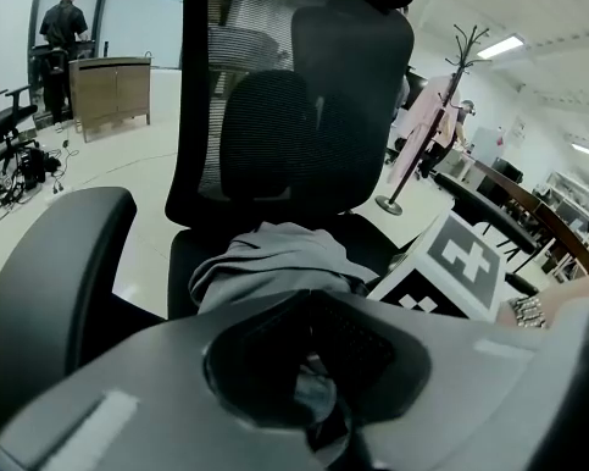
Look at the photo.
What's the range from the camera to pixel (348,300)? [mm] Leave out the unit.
95
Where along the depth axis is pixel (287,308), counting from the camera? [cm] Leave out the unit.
9.3
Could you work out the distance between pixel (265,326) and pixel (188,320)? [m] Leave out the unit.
0.034
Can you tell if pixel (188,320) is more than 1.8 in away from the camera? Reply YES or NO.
YES.
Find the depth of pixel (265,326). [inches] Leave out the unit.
3.1
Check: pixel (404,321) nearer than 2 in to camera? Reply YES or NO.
NO.
